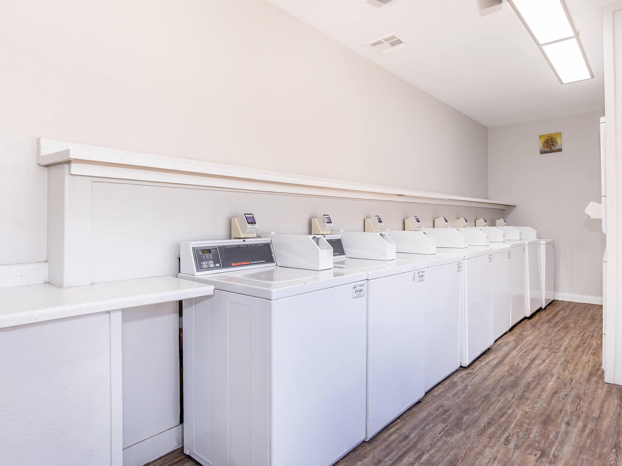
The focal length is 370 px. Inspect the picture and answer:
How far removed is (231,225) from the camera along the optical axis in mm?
2195

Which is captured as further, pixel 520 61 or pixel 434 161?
pixel 434 161

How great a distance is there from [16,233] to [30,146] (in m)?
0.37

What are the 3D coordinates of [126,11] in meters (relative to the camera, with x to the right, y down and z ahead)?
(-0.89, -1.07, 1.81)

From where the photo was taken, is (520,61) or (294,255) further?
(520,61)

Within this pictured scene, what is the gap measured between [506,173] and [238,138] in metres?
4.80

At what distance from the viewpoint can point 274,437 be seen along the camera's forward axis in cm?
145

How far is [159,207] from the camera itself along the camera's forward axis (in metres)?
1.92

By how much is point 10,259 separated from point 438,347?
94.4 inches

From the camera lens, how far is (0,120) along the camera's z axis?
58.9 inches

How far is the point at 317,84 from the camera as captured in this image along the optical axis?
2821 mm

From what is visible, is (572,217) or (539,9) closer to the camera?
(539,9)

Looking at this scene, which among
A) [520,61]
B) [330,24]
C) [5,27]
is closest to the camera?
[5,27]

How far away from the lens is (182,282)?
1710 millimetres

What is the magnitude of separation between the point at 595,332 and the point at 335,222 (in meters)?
2.98

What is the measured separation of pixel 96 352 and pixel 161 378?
0.72 metres

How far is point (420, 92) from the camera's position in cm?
402

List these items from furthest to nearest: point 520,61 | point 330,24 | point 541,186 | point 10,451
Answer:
point 541,186, point 520,61, point 330,24, point 10,451

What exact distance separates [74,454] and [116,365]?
293 millimetres

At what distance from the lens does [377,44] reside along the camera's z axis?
9.91ft

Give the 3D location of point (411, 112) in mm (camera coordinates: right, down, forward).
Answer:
(1074, -1290, 3873)

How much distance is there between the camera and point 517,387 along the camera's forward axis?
8.12ft

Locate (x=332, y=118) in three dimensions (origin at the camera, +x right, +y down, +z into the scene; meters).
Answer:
(0.18, -0.92, 2.94)
